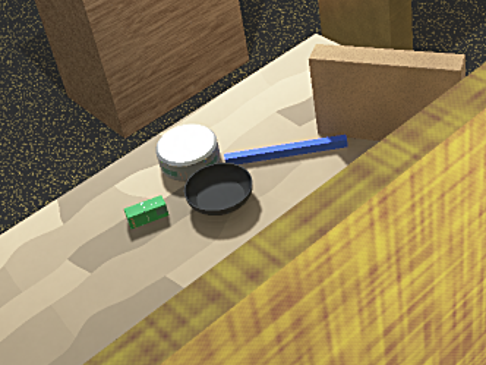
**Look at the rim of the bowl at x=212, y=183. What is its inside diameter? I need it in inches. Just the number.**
3

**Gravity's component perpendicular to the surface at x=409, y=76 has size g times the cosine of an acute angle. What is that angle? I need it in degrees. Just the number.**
90

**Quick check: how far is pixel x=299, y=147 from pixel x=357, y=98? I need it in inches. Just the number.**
4

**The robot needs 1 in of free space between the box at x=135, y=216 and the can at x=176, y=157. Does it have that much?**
Yep

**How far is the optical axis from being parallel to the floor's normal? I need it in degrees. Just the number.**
48

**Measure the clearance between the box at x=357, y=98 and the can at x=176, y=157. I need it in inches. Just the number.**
5

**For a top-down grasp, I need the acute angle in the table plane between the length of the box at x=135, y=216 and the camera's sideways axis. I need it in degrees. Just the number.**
21

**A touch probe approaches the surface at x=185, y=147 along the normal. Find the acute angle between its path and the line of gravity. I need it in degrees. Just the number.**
0

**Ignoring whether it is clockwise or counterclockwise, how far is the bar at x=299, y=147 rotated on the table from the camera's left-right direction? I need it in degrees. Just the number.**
4

